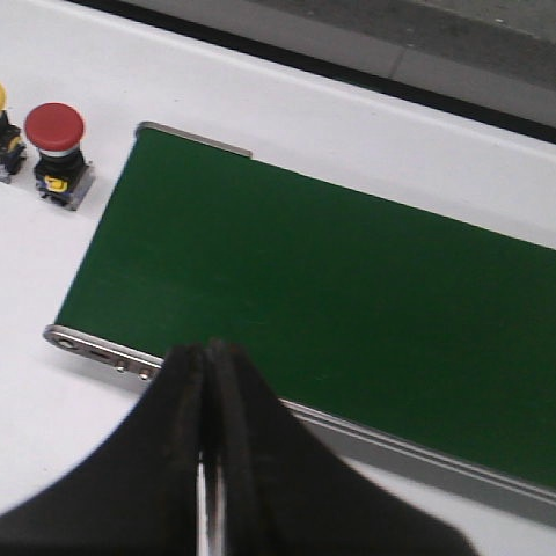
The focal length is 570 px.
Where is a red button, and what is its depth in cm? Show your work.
Pixel: (55, 126)
Endpoints: (24, 127), (83, 127)
Span in pixels = 83 - 24 = 59 px
Actual span: about 3.7 cm
Distance from the camera = focal length * actual span / span in pixels = 570 * 3.7 / 59 = 35.7 cm
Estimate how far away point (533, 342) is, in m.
0.333
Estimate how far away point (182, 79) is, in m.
0.496
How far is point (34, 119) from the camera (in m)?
0.366
